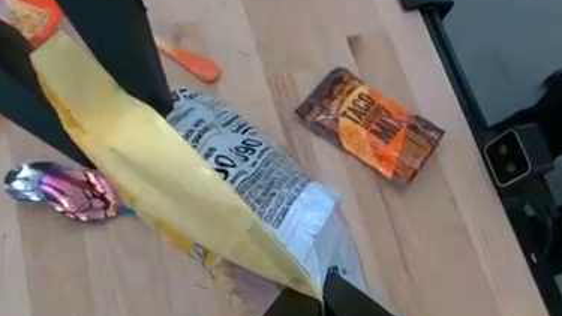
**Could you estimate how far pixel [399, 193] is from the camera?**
Estimated at 444 millimeters.

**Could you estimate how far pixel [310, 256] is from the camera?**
Estimated at 102 millimeters.

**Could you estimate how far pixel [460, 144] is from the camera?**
Estimated at 476 millimeters.

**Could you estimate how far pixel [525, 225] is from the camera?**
Estimated at 447 millimeters.

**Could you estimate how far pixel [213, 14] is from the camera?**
Estimated at 496 millimeters.

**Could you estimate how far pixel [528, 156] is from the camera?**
Estimated at 421 millimeters.

